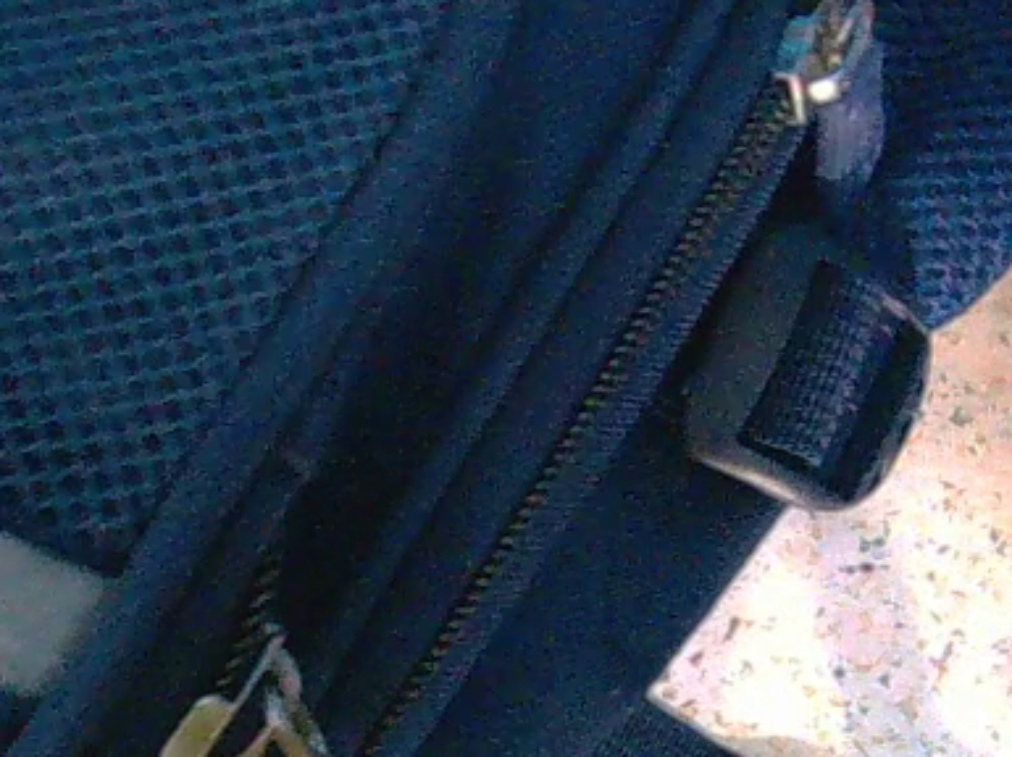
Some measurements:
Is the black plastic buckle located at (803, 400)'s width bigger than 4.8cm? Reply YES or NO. NO
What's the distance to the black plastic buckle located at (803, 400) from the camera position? 130mm
